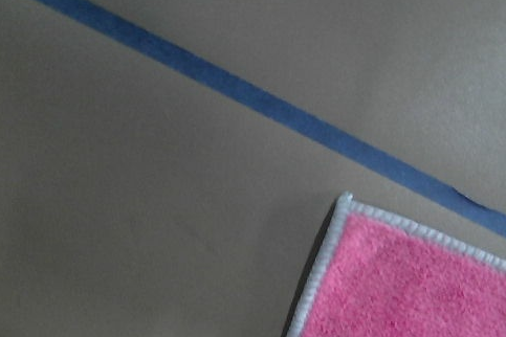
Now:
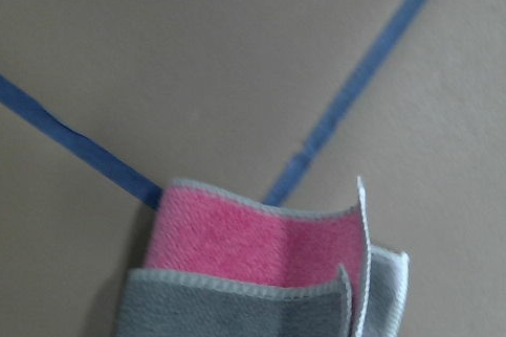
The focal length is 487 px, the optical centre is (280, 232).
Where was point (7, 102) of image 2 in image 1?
[431, 195]
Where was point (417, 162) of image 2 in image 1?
out of view
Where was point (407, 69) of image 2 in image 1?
out of view
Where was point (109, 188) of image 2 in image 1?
out of view
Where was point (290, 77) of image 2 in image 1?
out of view
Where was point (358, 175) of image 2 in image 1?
out of view
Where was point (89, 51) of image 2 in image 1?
[489, 133]
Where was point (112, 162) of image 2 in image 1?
out of view
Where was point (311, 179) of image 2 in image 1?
out of view
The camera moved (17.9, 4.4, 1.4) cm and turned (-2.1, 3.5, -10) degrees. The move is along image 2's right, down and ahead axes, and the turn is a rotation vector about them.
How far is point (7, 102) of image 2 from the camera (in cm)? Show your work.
Match in image 1: (431, 195)
Lens distortion: small
Without the rotation = (431, 195) rotated by (2.1, -3.5, 10) degrees = (405, 202)
Disparity in x = 405 - 7 = 398 px
Pixels from centre = 405 - 280 = 125 px
Depth = (focal length · move right - pixels from centre · move ahead) / disparity = (487 · 17.9 - 125 · 1.4) / 398 = (8717.3 - 175) / 398 = 8542.3 / 398 = 21.5 cm
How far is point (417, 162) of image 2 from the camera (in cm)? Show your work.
Match in image 1: out of view, so can't triangulate
Depth by eye ≈ 25.3 cm
